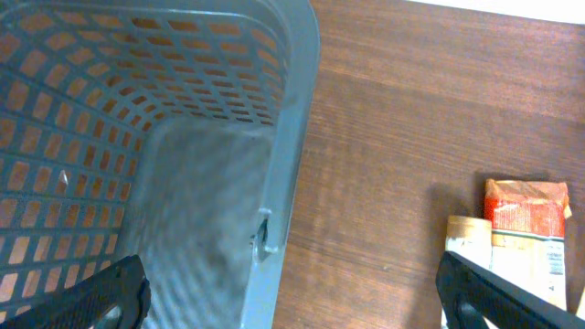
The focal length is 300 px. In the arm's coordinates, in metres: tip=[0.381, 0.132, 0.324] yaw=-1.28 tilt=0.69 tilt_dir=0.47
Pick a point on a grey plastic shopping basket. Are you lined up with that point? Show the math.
Grey plastic shopping basket: pixel (157, 88)
Where the gripper would land if it went straight down: (326, 241)
Offset right in the picture ~ -0.195 m
Offset up in the picture ~ 0.181 m
Picture right, in the arm's axes = (cos(yaw), sin(yaw)) = (cos(-1.28), sin(-1.28)) = (0.287, -0.958)
Picture up, in the arm's axes = (-sin(yaw), cos(yaw)) = (0.958, 0.287)
Move = offset right * picture right + offset up * picture up = -0.195 * (0.287, -0.958) + 0.181 * (0.958, 0.287) = (0.117, 0.239) m
Goal = tip + move = (0.381, 0.132) + (0.117, 0.239) = (0.498, 0.371) m
Length of the move = sqrt(0.117**2 + 0.239**2) = 0.266 m
Lined up (within 0.02 m)? 0.266 >= 0.02, so no
